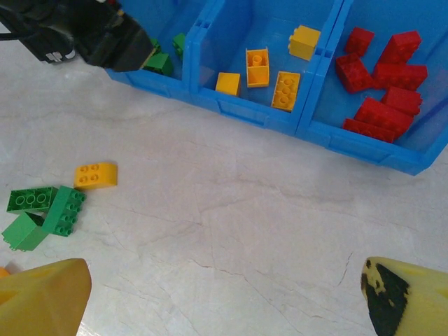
Seen from behind a backlit sign showing this photo, does the green brick at (61, 218) appear to the left or right of the orange lego at (287, 87)?
Right
Pushed sideways the long way to the frame's border, which border does the yellow brick at (96, 175) hit, left or right?
Right
Once the picture is rotated 180 degrees, which would have the larger top-origin y pixel value, the yellow brick at (96, 175) or the orange lego at (287, 87)?
The orange lego
From the camera's perspective, if the gripper moves sideways to knock the green brick at (61, 218) aside, is the gripper side farthest from the green brick at (61, 218) its right or left?
Right
Sorting by position in the frame with the lowest in the image listed first, which of the yellow brick at (96, 175) or the orange lego at (287, 87) comes first?
The yellow brick
Is the x-value of the yellow brick at (96, 175) larger than that of the orange lego at (287, 87) in the image?
No
